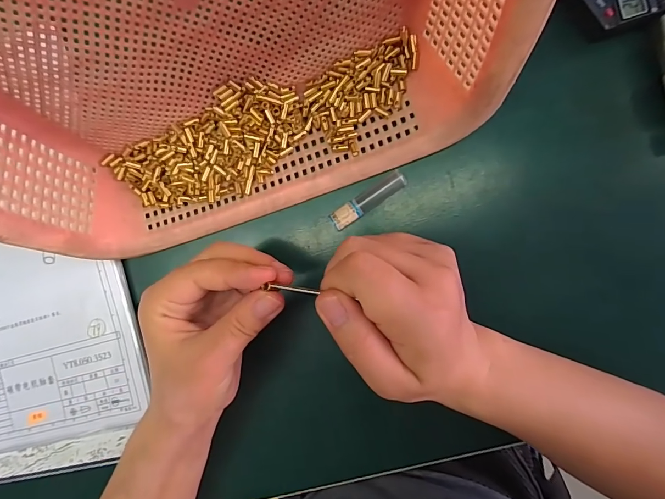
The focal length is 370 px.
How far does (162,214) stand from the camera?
265 millimetres

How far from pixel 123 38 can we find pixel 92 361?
22.7 centimetres

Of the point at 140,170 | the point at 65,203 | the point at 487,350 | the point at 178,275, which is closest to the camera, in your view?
the point at 178,275

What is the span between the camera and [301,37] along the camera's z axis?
218mm

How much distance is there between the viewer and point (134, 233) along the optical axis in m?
0.26

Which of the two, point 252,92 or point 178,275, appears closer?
point 178,275

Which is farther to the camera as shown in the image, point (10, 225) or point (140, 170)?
point (140, 170)

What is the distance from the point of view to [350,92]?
0.25 metres

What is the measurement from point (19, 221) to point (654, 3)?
379mm

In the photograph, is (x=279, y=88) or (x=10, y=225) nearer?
(x=10, y=225)

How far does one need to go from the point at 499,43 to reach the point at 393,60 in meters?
0.08

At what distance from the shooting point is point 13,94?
19.4 cm

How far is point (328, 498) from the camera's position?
1.084 ft

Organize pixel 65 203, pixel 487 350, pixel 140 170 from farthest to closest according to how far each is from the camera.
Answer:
pixel 140 170, pixel 65 203, pixel 487 350

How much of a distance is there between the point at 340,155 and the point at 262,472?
9.48 inches

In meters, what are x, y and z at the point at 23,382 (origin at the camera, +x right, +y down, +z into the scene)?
(-0.248, 0.106, 0.281)

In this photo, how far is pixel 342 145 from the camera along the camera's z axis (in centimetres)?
25.0

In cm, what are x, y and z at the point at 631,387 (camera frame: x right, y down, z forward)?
(17.0, 7.9, 22.9)

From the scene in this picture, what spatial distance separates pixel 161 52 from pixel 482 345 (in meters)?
0.24

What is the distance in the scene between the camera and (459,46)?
0.21 m

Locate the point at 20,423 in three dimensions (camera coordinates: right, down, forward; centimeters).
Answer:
(-25.1, 13.9, 28.1)

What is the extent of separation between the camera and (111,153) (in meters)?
0.26

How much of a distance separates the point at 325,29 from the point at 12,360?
1.118 ft
